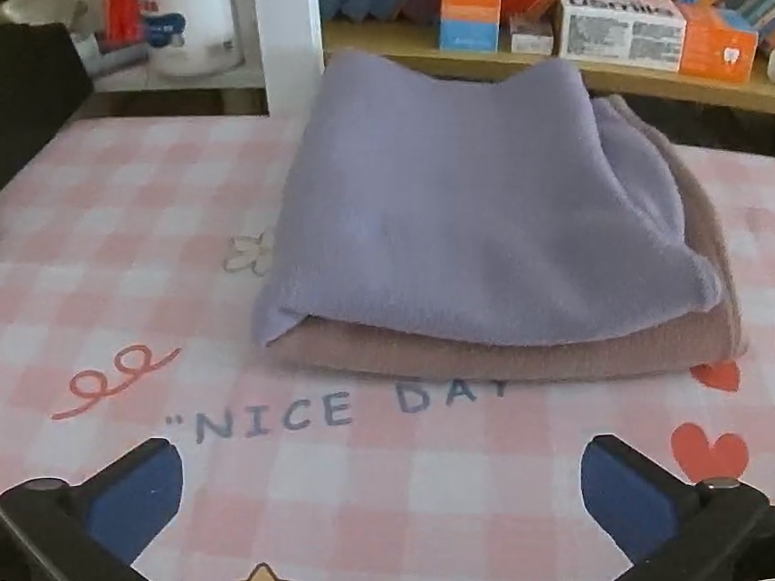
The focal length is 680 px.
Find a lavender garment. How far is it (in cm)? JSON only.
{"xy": [514, 211], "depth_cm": 26.4}
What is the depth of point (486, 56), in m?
0.437
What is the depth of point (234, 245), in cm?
34.7
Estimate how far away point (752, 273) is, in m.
0.317
